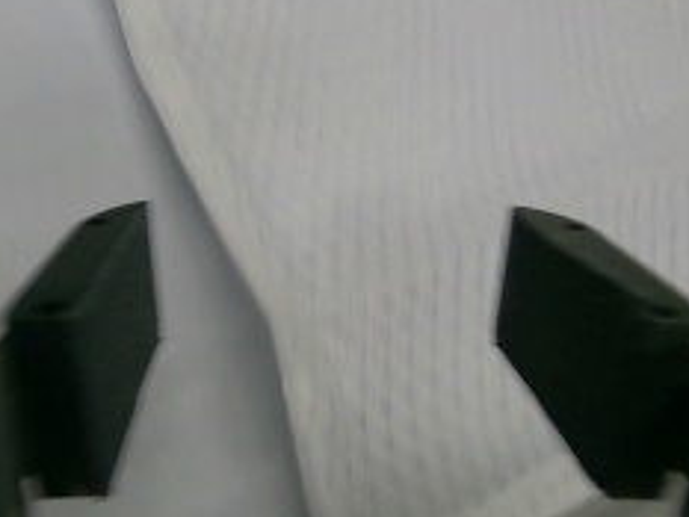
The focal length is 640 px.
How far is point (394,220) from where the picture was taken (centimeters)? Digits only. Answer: 16.9
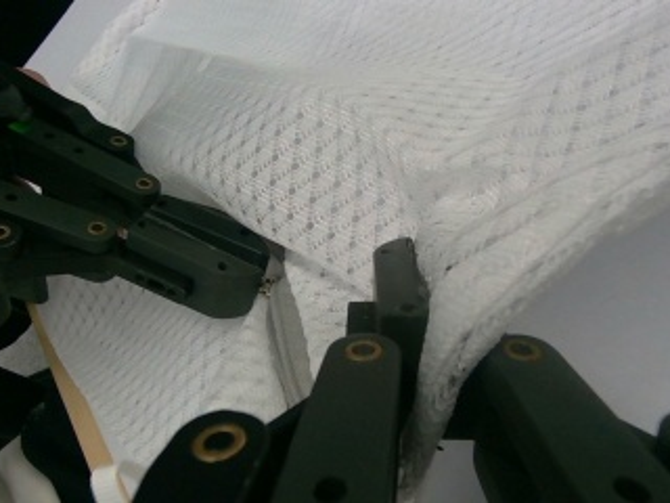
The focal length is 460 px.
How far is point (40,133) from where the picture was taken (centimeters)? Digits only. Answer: 15.8
